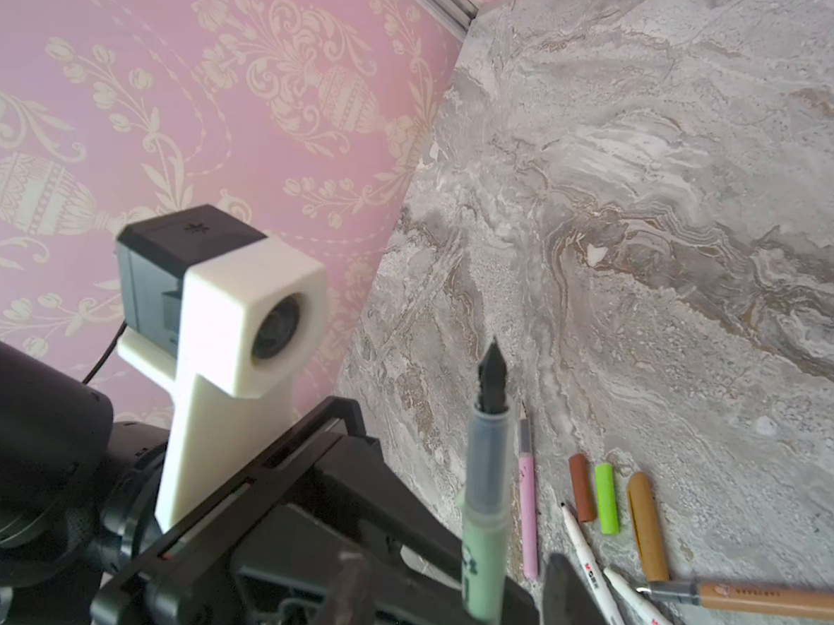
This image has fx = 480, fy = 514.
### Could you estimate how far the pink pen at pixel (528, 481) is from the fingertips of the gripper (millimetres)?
Distance is 295 millimeters.

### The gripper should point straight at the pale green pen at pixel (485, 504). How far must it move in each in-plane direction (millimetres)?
About 7 millimeters to the right and 0 millimeters up.

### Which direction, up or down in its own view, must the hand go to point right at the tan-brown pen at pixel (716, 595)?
Down, toward the tan-brown pen at pixel (716, 595).

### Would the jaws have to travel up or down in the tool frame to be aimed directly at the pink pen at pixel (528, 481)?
For pointing at the pink pen at pixel (528, 481), the required vertical shift in the gripper's frame is down.

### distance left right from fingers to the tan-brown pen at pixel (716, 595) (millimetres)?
Probably 142 millimeters to the right.

